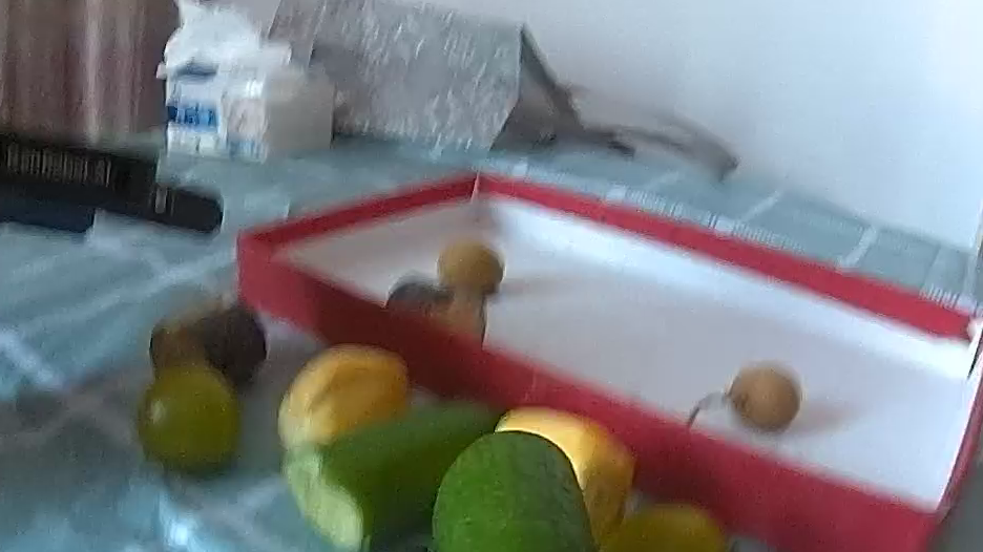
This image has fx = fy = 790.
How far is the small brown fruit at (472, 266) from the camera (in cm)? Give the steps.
Real size ≈ 3.2 cm
Edges: (438, 260), (503, 272)
Apparent size = √((503 - 438)² + (272 - 260)²) = 66 px
Distance = focal length × real size / apparent size = 790 × 3.2 / 66 = 38.3 cm
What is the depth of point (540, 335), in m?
0.354
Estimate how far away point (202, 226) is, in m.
0.263
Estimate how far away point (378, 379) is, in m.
0.256
